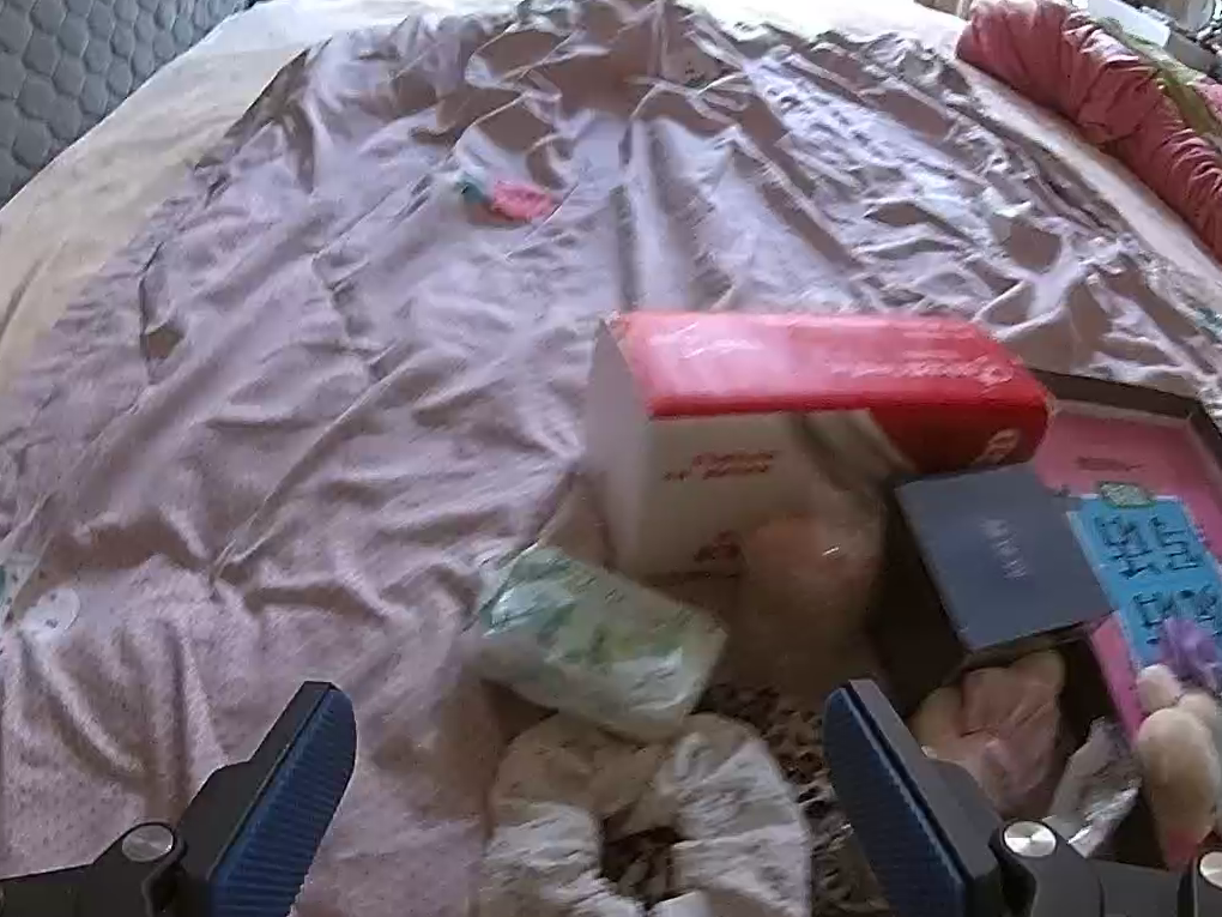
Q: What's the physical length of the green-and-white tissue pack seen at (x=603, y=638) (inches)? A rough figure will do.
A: 3
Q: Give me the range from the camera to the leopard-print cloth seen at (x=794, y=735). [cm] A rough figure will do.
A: 23
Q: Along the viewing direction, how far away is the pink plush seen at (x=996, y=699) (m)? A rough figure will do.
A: 0.21
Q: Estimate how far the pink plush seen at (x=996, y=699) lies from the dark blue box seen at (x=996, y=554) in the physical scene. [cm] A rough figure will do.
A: 5
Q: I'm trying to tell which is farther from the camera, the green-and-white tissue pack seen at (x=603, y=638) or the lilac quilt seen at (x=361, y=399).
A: lilac quilt
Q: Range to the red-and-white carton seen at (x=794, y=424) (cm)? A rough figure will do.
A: 24
